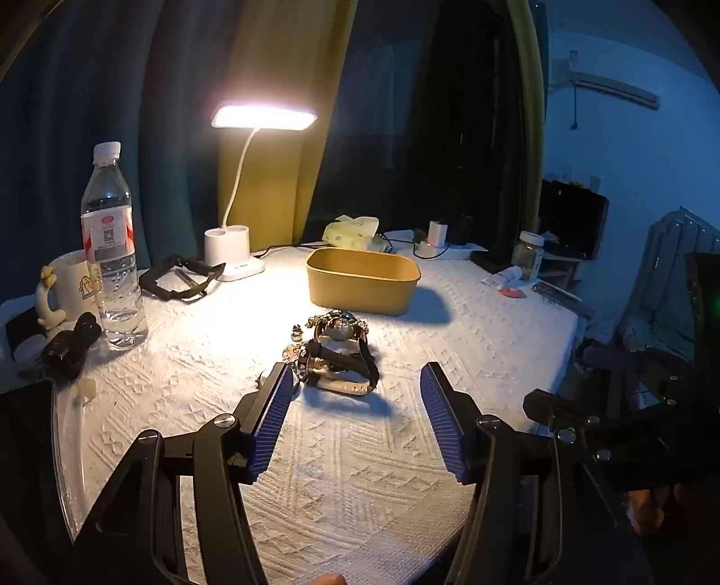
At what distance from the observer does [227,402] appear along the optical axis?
207 mm

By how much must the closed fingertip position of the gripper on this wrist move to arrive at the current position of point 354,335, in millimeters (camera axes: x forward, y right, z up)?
(178, -1, -12)

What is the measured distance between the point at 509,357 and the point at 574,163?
202.5 centimetres

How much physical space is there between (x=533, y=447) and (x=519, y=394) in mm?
233

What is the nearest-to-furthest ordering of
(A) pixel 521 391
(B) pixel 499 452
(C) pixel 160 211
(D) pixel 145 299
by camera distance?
(B) pixel 499 452 → (A) pixel 521 391 → (D) pixel 145 299 → (C) pixel 160 211

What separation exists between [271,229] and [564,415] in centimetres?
59.3

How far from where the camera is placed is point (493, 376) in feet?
0.918

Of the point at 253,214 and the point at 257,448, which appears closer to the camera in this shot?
the point at 257,448

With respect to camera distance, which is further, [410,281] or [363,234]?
[363,234]

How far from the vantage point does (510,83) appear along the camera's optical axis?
2.623 ft

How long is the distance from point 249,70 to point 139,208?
1.081 feet

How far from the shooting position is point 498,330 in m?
0.374

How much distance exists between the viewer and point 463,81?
36.36 inches

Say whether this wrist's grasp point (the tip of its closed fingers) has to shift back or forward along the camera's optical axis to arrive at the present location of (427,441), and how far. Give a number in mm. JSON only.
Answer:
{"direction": "forward", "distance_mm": 68}

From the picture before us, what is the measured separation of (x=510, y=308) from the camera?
0.443 metres

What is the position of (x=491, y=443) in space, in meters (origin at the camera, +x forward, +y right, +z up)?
(0.065, 0.039, -0.044)

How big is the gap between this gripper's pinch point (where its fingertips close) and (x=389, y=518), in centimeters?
11.2

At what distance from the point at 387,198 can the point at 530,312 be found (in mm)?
946

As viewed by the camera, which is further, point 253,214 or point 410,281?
point 253,214

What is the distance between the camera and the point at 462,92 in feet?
3.110

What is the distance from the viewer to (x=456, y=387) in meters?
0.262

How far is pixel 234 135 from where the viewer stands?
0.428 metres

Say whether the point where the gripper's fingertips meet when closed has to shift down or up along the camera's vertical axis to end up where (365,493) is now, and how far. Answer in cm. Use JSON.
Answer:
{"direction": "down", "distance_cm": 10.0}

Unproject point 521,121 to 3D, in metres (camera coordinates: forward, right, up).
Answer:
(0.848, 0.700, 0.731)

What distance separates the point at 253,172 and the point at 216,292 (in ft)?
0.841

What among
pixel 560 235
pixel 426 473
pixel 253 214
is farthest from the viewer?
pixel 560 235

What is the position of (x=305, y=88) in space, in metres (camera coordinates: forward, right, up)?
(0.429, -0.100, 0.405)
